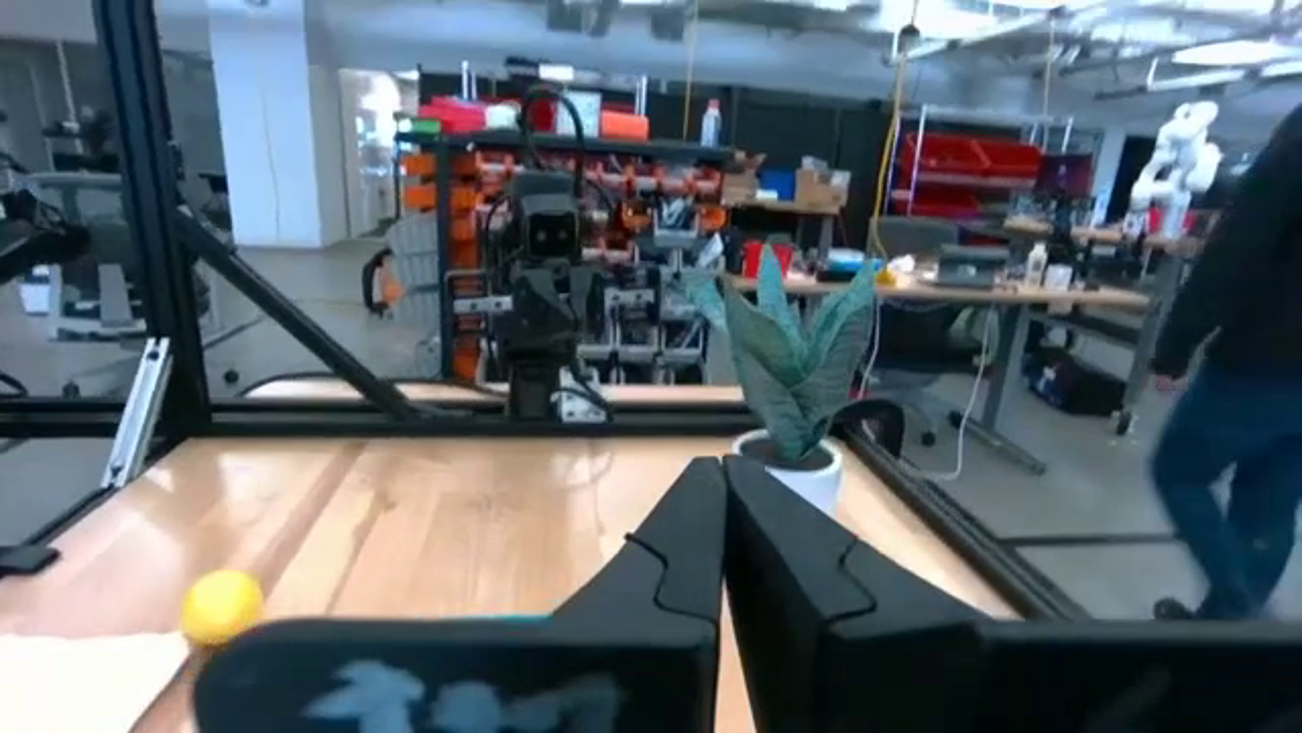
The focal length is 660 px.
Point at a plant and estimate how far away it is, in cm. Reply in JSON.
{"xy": [798, 359], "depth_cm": 49.1}
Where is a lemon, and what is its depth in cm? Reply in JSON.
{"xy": [224, 597], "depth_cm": 39.8}
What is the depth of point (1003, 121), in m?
4.802
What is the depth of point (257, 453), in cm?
66.8
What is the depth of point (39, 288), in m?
3.157
